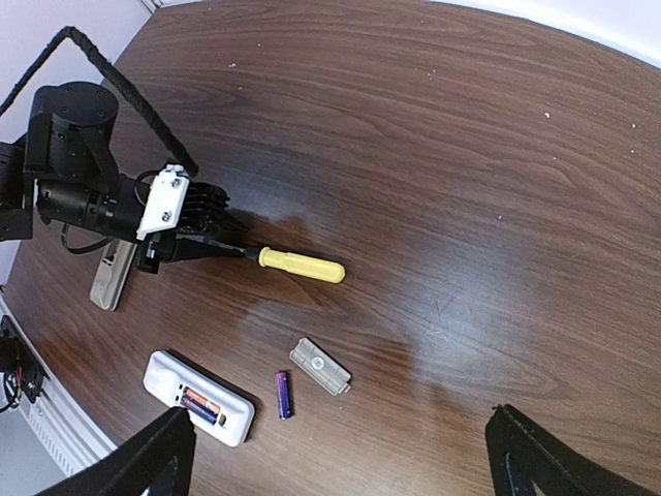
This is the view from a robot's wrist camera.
- What's the depth to the spot at pixel (x=400, y=131)? Reply in plain English.
- Around 345 mm.
- How far does the camera sit from the spot at pixel (x=170, y=358)? Reply in plain English.
- Looks like 325 mm.
- i need the depth for the spot at pixel (x=432, y=193)
Reply in plain English.
- Its depth is about 319 mm.
- Kindly provide the distance between the spot at pixel (x=400, y=131) and the spot at pixel (x=387, y=55). Reply in plain English.
- About 119 mm.
- So how far away from us is the spot at pixel (x=387, y=55) in this picture? Reply in plain English.
- I'd say 380 mm.
